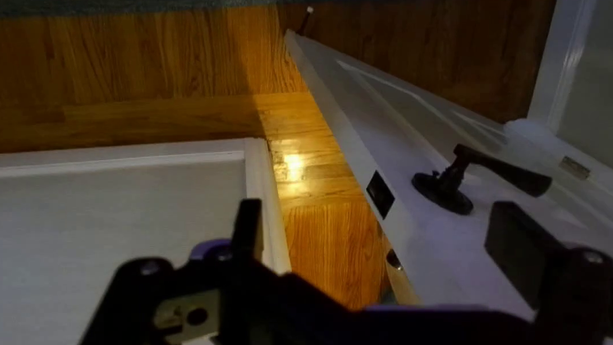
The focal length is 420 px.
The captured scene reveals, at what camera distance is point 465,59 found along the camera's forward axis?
147.3 cm

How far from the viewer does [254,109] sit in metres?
1.421

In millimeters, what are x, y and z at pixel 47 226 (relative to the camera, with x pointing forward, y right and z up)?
(958, -596, -125)

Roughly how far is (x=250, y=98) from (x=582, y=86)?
3.518ft

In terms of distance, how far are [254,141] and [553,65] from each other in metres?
1.063

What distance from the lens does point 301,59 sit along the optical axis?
0.947 meters

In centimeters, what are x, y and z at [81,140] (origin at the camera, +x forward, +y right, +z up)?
(138.5, -74.5, 10.7)

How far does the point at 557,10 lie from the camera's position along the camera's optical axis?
1.445 m

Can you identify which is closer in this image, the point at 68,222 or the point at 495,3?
the point at 68,222

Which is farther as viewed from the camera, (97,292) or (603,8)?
(603,8)

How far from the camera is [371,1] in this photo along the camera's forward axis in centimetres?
132.7

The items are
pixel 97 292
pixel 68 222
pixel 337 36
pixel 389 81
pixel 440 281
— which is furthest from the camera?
pixel 337 36

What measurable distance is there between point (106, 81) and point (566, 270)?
1427mm

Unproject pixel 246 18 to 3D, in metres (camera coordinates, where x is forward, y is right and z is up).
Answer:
(1.292, -0.182, 0.470)

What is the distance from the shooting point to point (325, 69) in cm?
87.6

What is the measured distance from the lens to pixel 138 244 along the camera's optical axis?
35.49 inches

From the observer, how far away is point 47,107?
132.8 centimetres

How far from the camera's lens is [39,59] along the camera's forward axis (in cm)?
126.5

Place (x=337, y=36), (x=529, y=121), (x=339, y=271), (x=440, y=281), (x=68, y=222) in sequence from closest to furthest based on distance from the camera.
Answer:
(x=440, y=281), (x=68, y=222), (x=337, y=36), (x=529, y=121), (x=339, y=271)

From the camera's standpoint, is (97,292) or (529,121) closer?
(97,292)

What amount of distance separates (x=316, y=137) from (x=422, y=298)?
4.011 ft

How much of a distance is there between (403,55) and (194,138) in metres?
0.761

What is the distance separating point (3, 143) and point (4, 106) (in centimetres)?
13.2
